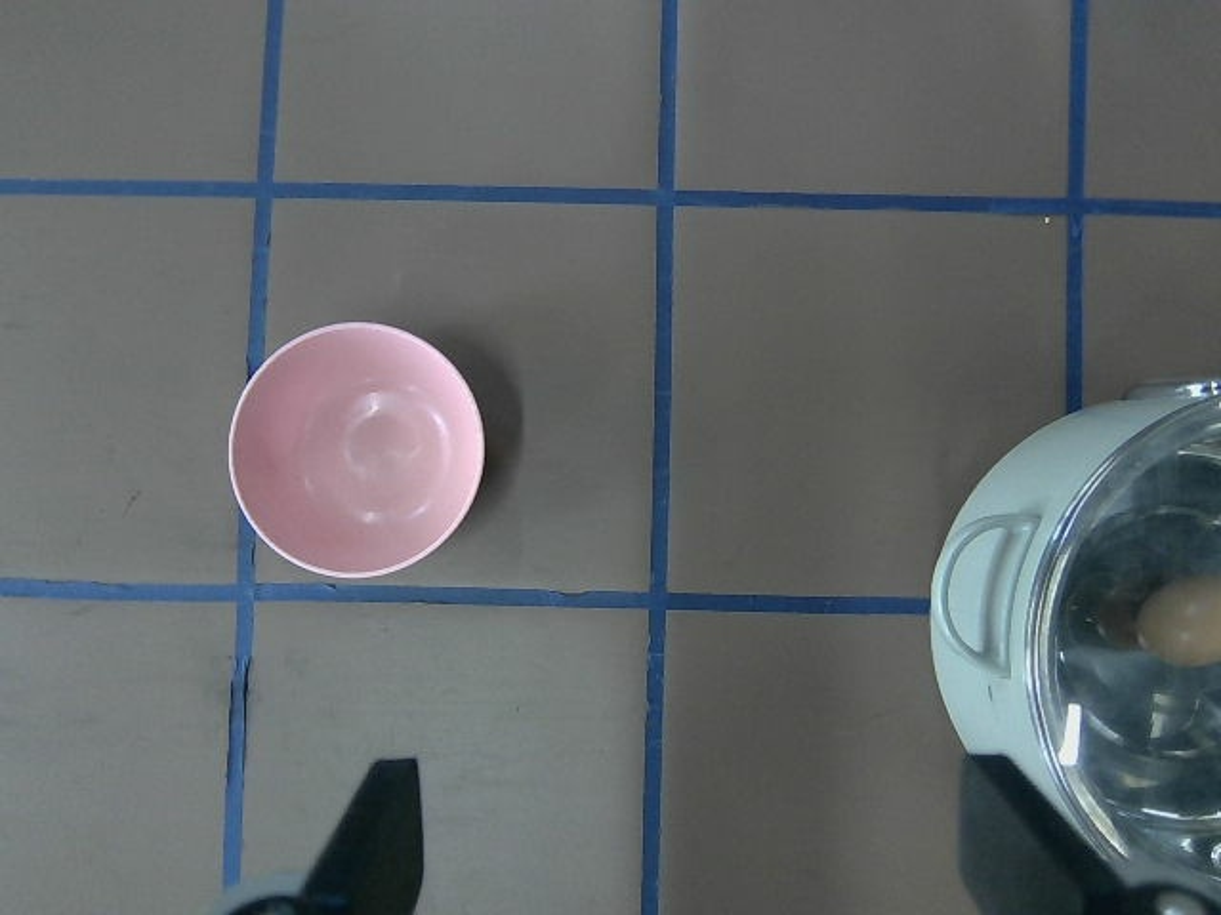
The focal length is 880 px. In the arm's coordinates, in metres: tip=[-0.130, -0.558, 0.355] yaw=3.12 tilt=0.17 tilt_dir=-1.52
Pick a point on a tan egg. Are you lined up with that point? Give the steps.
Tan egg: at (1179, 614)
Spot straight below the gripper: (646, 599)
Error right in the picture ≈ 0.261 m
Error up in the picture ≈ -0.003 m
Picture right, in the arm's axes = (cos(yaw), sin(yaw)) = (cos(3.12), sin(3.12)) = (-1.000, 0.022)
Picture up, in the arm's axes = (-sin(yaw), cos(yaw)) = (-0.022, -1.000)
Move = error right * picture right + error up * picture up = 0.261 * (-1.000, 0.022) + (-0.003) * (-0.022, -1.000) = (-0.261, 0.009) m
New position = tip + move = (-0.130, -0.558) + (-0.261, 0.009) = (-0.391, -0.549) m
Distance to move = sqrt((-0.261)^2 + 0.009^2) = 0.261 m
Lined up (within 0.02 m)? 0.261 >= 0.02, so no
